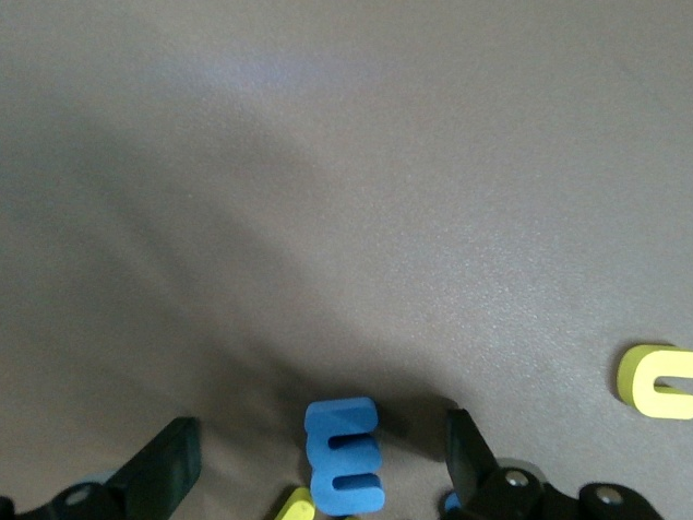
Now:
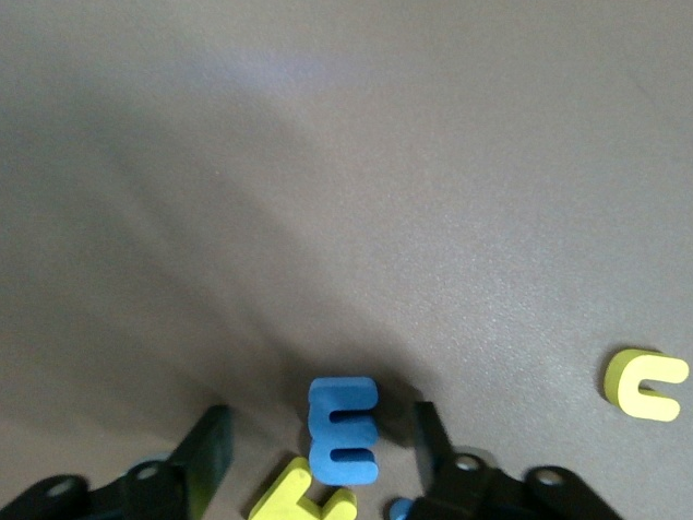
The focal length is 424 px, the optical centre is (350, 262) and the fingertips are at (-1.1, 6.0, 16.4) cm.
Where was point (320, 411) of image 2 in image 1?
[319, 438]
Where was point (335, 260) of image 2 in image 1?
[321, 277]
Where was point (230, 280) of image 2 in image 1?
[212, 305]
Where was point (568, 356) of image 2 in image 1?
[576, 358]
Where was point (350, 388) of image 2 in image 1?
[349, 411]
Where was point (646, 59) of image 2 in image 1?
[630, 40]
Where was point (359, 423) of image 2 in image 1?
[360, 447]
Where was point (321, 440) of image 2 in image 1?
[322, 469]
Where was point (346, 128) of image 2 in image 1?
[321, 138]
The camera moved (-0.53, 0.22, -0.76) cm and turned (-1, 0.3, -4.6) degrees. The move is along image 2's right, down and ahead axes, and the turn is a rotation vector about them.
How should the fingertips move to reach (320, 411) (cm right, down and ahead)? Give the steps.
Same point in image 1: (319, 438)
Lens distortion: small
Without the rotation = (319, 438) rotated by (1, -0.3, 4.6) degrees = (303, 426)
Disparity in x = 303 − 320 = -17 px
Pixels from centre = 303 − 350 = -47 px
Depth = (focal length × move right − pixels from centre × move ahead) ÷ disparity = (424 × (-0.53) − (-47) × (-0.76)) ÷ (-17) = (-224.72 − 35.72) ÷ (-17) = -260.44 ÷ (-17) = 15.3 cm
Right of the camera = (x − centre x) × depth ÷ focal length = (320 − 350) × 15.3 ÷ 424 = -1.1 cm
Down from the camera = (y − centre y) × depth ÷ focal length = (411 − 262) × 15.3 ÷ 424 = 5.4 cm
From the fingertips = (right, down, depth) − fingertips = (-1.1, 5.4, 15.3) − (-1.1, 6.0, 16.4) = (0.0, -0.6, -1.1) cm
Is that point where the fingertips would close? yes
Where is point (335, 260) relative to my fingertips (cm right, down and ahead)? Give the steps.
Same point in image 1: (321, 277)
Lens distortion: small
Without the rotation = (321, 277) rotated by (1, -0.3, 4.6) degrees = (318, 267)
Disparity in x = 318 − 335 = -17 px
Pixels from centre = 318 − 350 = -32 px
Depth = (focal length × move right − pixels from centre × move ahead) ÷ disparity = (424 × (-0.53) − (-32) × (-0.76)) ÷ (-17) = (-224.72 − 24.32) ÷ (-17) = -249.04 ÷ (-17) = 14.6 cm
Right of the camera = (x − centre x) × depth ÷ focal length = (335 − 350) × 14.6 ÷ 424 = -0.5 cm
Down from the camera = (y − centre y) × depth ÷ focal length = (260 − 262) × 14.6 ÷ 424 = -0.1 cm
From the fingertips = (right, down, depth) − fingertips = (-0.5, -0.1, 14.6) − (-1.1, 6.0, 16.4) = (0.6, -6.1, -1.8) cm
Is that point where the fingertips would close? no
